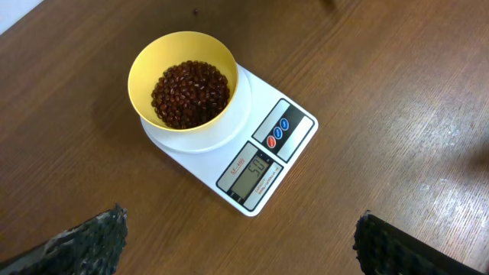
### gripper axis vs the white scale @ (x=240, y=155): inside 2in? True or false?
False

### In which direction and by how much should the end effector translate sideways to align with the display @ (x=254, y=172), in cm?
Around 1.1cm to the right.

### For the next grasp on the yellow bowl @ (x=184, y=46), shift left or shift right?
Should be left.

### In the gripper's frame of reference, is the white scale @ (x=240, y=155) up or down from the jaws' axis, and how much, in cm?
The gripper should go 8.2cm down.

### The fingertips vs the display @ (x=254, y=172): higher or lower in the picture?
In the picture, the fingertips appear lower than the display @ (x=254, y=172).

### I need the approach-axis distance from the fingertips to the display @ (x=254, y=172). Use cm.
Approximately 18.5cm.

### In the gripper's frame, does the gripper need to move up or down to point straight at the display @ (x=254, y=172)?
Move the gripper down.

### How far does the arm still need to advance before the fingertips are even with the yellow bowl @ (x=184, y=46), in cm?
It's 24.6cm.

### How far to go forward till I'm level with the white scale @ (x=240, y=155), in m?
It's 0.196m.

